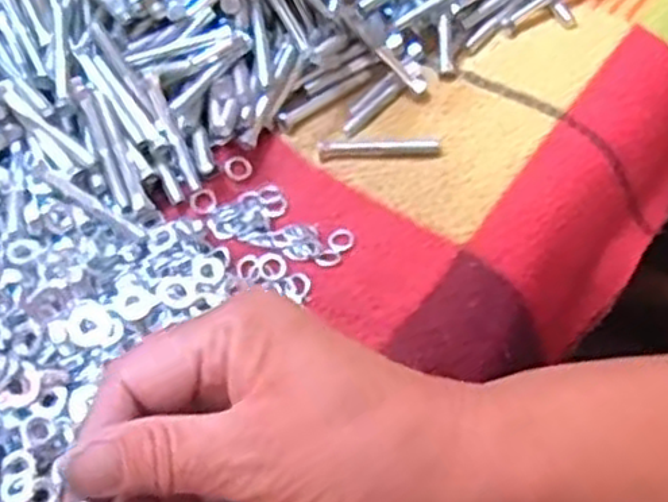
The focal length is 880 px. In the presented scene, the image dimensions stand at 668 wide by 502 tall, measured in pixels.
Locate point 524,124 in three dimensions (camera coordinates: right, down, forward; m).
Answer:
(0.094, -0.062, 0.429)

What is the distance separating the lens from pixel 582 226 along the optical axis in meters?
0.420

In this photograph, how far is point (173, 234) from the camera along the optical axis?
39.7 centimetres

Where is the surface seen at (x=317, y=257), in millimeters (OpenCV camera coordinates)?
(-7, 3, 393)

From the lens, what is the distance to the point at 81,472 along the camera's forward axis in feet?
0.835

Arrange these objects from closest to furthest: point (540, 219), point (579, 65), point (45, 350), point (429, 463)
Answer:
point (429, 463) < point (45, 350) < point (540, 219) < point (579, 65)

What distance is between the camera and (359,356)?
269 millimetres

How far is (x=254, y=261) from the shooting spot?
0.390 m

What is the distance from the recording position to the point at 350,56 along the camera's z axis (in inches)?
17.68

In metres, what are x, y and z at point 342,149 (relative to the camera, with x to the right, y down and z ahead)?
(0.004, -0.049, 0.428)

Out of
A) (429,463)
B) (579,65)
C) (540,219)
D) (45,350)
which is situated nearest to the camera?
(429,463)

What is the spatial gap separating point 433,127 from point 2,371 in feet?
0.733

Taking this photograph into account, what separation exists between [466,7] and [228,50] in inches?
5.30

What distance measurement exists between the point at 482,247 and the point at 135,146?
0.163m

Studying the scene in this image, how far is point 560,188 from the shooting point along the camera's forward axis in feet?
1.351

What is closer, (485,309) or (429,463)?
(429,463)

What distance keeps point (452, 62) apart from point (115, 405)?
26.5 centimetres

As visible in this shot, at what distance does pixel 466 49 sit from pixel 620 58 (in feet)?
0.266

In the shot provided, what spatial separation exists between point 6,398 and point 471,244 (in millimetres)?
201

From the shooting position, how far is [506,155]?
42.0 cm

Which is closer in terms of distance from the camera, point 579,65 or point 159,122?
point 159,122

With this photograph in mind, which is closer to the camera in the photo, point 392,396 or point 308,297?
point 392,396

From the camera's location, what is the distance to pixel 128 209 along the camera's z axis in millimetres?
401
